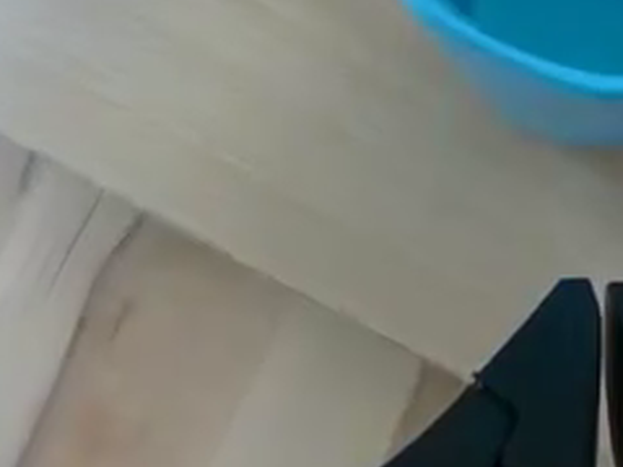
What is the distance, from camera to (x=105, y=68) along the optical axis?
23.5 cm

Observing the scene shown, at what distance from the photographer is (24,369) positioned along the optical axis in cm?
28.6

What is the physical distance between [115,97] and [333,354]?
95mm

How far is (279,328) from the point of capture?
0.871ft

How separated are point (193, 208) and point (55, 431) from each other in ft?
0.318

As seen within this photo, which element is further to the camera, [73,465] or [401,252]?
[73,465]

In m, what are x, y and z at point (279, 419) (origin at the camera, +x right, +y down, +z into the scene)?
(-0.008, 0.055, 0.264)

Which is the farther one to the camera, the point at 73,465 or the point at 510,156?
the point at 73,465

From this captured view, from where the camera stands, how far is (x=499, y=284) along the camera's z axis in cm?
20.4

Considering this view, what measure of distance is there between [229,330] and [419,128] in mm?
94

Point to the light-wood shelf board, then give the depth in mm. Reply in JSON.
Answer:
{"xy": [206, 84], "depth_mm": 227}

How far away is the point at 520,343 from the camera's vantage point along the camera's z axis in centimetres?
8.3

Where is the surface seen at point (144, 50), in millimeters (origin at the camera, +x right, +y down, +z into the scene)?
(-42, -48, 232)

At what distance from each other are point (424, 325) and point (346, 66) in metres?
0.069

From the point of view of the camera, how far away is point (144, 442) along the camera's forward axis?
0.901 feet

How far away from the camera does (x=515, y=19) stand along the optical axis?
0.621ft

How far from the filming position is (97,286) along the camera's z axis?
0.923 feet
